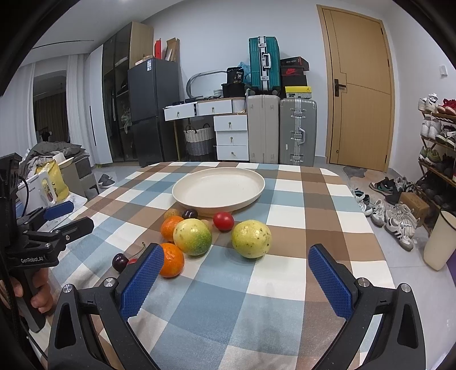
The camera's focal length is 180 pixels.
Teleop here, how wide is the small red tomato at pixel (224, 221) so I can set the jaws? 3.5 cm
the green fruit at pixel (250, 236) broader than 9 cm nope
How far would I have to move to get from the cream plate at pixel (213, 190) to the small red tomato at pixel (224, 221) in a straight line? 16.4 cm
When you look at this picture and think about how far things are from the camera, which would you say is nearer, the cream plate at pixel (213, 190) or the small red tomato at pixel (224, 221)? the small red tomato
